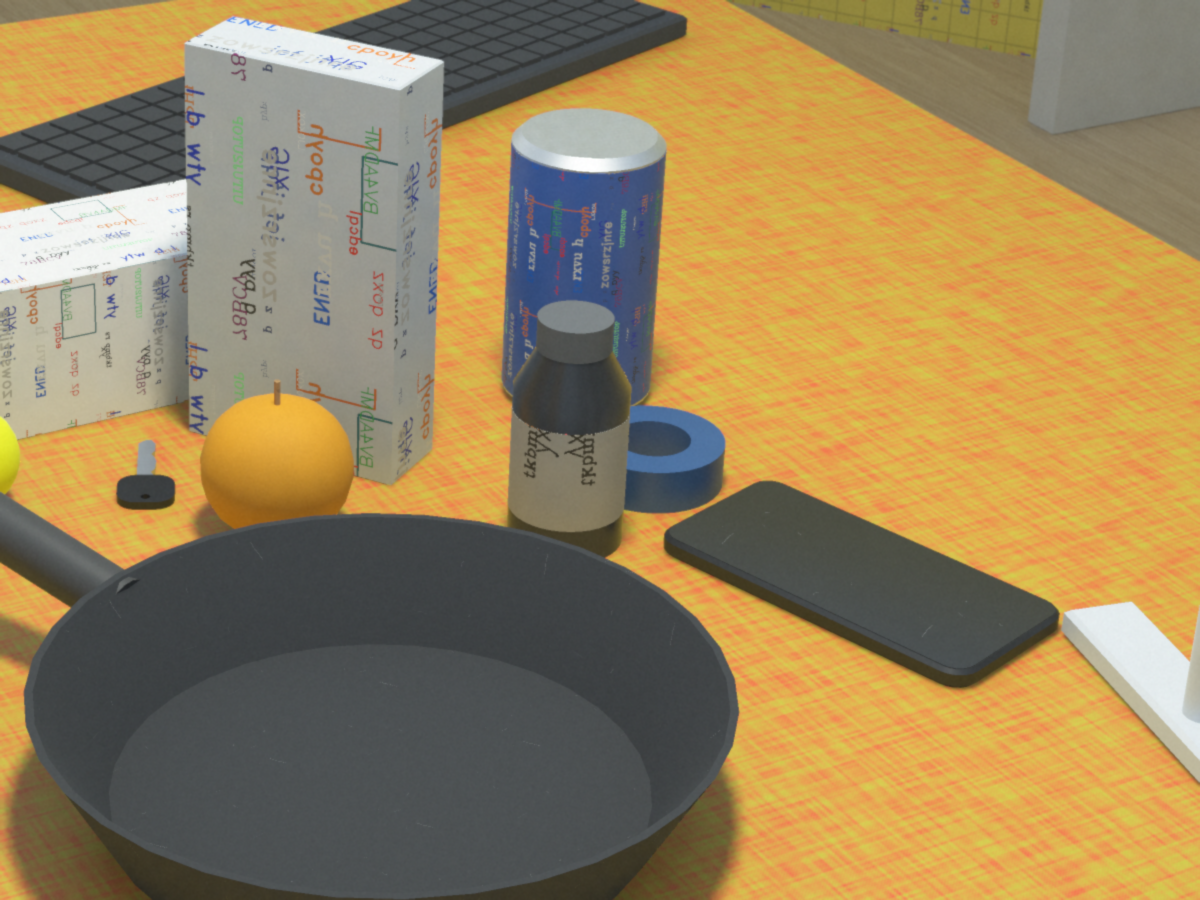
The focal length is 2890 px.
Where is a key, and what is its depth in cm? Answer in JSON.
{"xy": [145, 484], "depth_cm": 117.8}
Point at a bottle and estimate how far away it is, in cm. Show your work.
Pixel: (570, 431)
Opposite edges: (511, 424), (628, 431)
Apparent size = sqrt((628 - 511)^2 + (431 - 424)^2) = 117 px
True size: about 4.6 cm
Distance from the camera = focal length * true size / apparent size = 2890 * 4.6 / 117 = 113.6 cm
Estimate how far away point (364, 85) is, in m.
1.120
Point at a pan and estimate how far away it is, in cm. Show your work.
Pixel: (370, 709)
Opposite edges: (24, 693), (735, 730)
Apparent size = sqrt((735 - 24)^2 + (730 - 693)^2) = 712 px
True size: about 23.7 cm
Distance from the camera = focal length * true size / apparent size = 2890 * 23.7 / 712 = 96.2 cm
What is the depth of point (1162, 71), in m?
3.803
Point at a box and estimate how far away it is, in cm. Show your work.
Pixel: (314, 232)
Opposite edges: (187, 247), (437, 254)
Apparent size = sqrt((437 - 187)^2 + (254 - 247)^2) = 250 px
True size: about 10.4 cm
Distance from the camera = focal length * true size / apparent size = 2890 * 10.4 / 250 = 120.2 cm
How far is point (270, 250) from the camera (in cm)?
117.2
